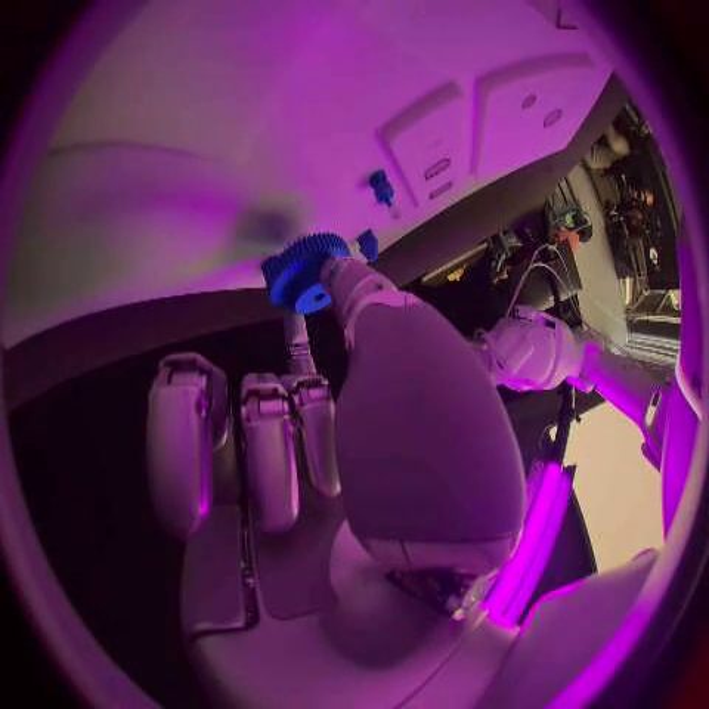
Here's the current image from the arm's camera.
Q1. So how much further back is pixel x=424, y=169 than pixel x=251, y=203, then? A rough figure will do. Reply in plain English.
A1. My estimate is 23 mm.

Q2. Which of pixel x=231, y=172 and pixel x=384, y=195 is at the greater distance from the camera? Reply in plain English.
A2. Probably pixel x=384, y=195.

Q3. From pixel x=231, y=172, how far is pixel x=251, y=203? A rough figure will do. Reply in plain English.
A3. Around 25 mm.

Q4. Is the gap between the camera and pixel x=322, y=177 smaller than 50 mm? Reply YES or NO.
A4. NO.

